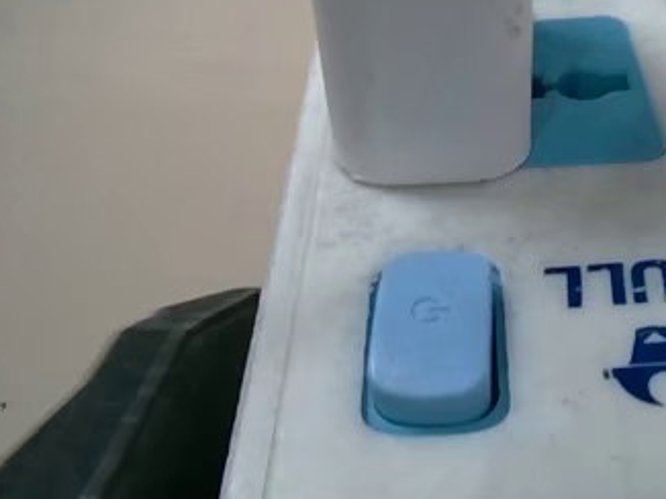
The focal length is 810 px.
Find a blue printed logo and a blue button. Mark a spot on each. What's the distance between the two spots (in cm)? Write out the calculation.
Blue printed logo: at (656, 348), depth ≈ 7.2 cm
Blue button: at (430, 379), depth ≈ 6.7 cm
Difference across the image ≈ 2.0 cm
Depth difference = 7.2 − 6.7 = 0.5 cm
Total distance = √(difference across the image² + depth difference²) = √(2.0² + 0.5²) = 2.1 cm
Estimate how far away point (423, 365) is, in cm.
6.8
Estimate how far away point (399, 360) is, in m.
0.07
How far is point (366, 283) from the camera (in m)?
0.08
